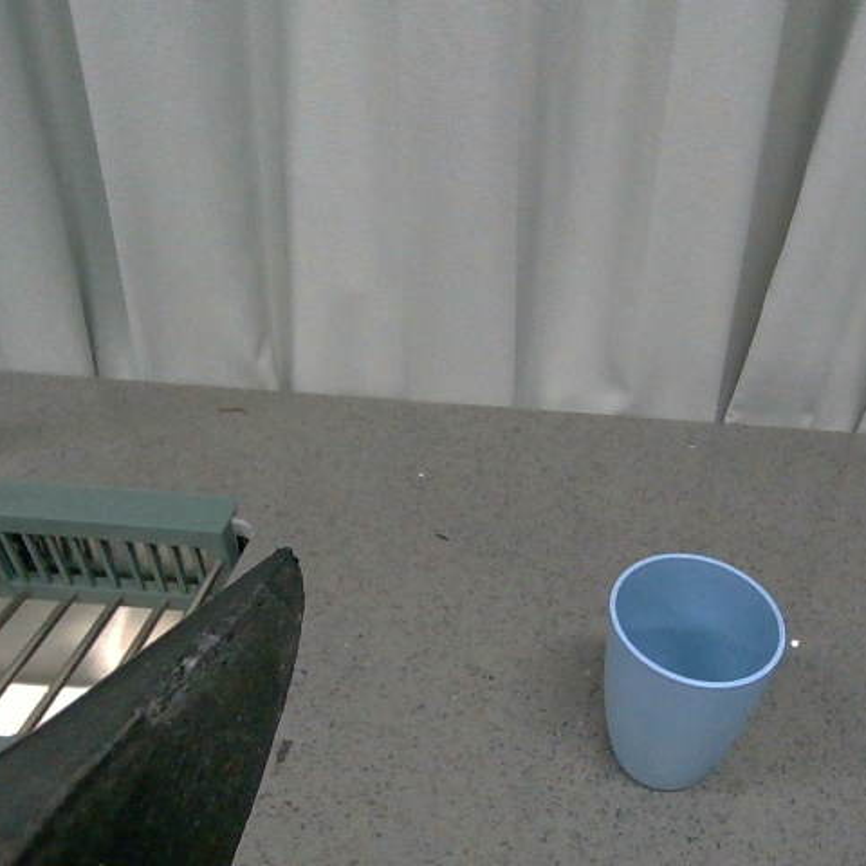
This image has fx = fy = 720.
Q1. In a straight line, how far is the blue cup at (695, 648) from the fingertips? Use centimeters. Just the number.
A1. 29.4

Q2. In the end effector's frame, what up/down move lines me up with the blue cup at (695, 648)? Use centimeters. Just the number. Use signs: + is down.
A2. 21.1

